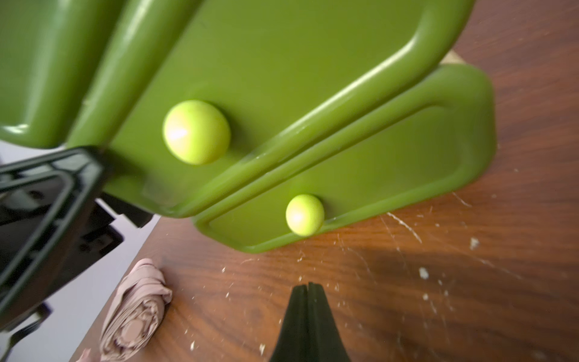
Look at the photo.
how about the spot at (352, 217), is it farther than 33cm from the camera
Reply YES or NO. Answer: NO
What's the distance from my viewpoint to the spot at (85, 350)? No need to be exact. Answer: 36cm
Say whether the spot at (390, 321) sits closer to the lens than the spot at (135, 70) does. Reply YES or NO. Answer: NO
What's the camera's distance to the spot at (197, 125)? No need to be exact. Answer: 8cm
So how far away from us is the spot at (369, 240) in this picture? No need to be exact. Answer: 13cm
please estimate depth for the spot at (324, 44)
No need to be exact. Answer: 7cm
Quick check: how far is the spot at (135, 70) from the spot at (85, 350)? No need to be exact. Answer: 53cm
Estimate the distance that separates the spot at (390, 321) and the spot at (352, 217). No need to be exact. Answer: 6cm
